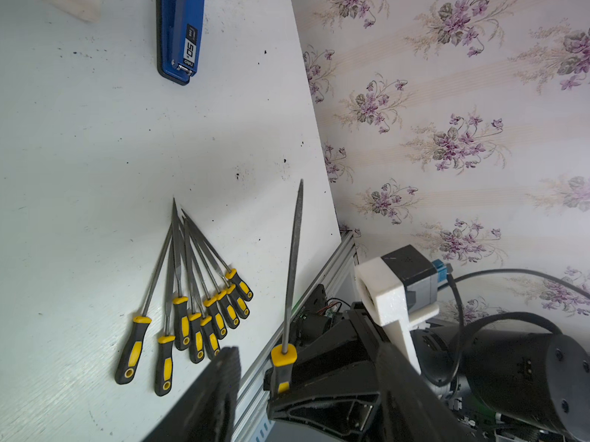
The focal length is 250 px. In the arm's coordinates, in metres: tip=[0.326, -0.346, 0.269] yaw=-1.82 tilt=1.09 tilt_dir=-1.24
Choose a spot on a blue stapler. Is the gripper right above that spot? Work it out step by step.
Blue stapler: pixel (179, 8)
Where the gripper would land: (73, 278)
Error right in the image ≈ 0.072 m
Error up in the image ≈ 0.276 m
Image right, in the arm's axes = (cos(yaw), sin(yaw)) = (cos(-1.82), sin(-1.82)) = (-0.247, -0.969)
Image up, in the arm's axes = (-sin(yaw), cos(yaw)) = (0.969, -0.247)
Move = error right · image right + error up · image up = 0.072 · (-0.247, -0.969) + 0.276 · (0.969, -0.247) = (0.250, -0.138) m
Target = tip + move = (0.326, -0.346) + (0.250, -0.138) = (0.576, -0.484) m
Length of the move = √(0.250² + (-0.138)²) = 0.286 m
Lined up (within 0.02 m)? 0.286 ≥ 0.02, so no
